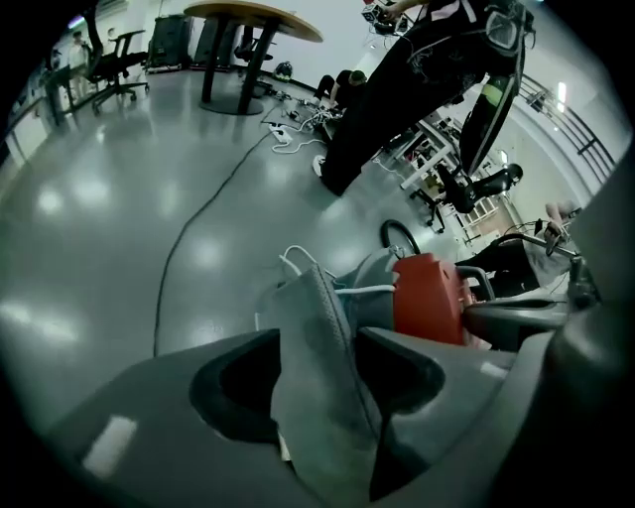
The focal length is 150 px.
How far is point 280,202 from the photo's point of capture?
60.3 cm

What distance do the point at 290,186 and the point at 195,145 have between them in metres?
0.533

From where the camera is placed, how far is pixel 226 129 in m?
0.641

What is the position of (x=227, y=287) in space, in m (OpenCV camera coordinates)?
(-0.270, 0.097, 0.394)

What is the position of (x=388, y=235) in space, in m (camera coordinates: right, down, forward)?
(0.429, -0.117, 0.891)

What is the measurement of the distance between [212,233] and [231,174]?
0.302 meters

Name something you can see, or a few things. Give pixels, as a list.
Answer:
- red vacuum cleaner (430, 299)
- floor (119, 219)

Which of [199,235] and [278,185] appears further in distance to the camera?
[278,185]

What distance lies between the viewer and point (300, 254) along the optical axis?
54.9 centimetres

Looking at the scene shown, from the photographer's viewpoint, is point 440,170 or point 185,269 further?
point 440,170

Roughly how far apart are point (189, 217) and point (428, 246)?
160.6 cm

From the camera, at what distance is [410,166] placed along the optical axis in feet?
8.022

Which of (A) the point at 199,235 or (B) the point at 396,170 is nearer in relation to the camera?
(A) the point at 199,235

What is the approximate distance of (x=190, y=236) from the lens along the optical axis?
0.388 m

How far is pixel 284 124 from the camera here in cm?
90.7

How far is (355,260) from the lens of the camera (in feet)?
2.202

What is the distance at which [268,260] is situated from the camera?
1.593ft

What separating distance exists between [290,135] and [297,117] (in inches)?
17.79
